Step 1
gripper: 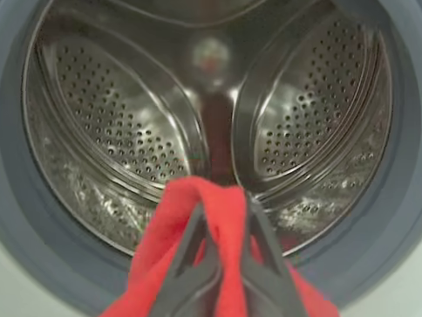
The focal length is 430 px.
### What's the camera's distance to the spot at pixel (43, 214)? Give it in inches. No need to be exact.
14 inches

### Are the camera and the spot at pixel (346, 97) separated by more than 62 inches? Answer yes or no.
no

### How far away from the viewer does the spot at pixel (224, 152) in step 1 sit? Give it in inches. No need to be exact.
28 inches

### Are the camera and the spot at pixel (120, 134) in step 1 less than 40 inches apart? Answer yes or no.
yes

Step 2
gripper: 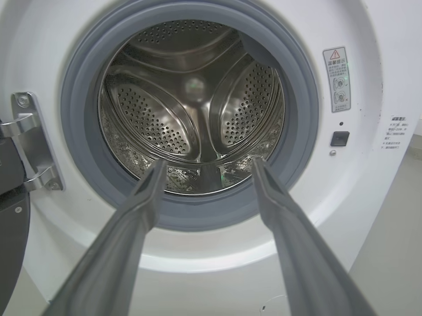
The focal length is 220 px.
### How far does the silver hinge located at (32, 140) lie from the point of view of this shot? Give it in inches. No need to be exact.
11 inches

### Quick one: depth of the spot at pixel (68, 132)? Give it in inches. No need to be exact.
11 inches

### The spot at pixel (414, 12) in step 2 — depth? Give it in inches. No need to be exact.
8 inches

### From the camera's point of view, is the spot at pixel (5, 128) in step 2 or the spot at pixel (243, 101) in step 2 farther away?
the spot at pixel (243, 101) in step 2

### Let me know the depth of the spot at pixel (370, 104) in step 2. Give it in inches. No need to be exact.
11 inches

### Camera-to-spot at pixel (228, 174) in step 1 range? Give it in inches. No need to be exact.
29 inches

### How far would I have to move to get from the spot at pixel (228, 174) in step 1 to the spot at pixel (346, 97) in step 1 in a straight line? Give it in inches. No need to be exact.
9 inches

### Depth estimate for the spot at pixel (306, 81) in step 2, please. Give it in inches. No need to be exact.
10 inches

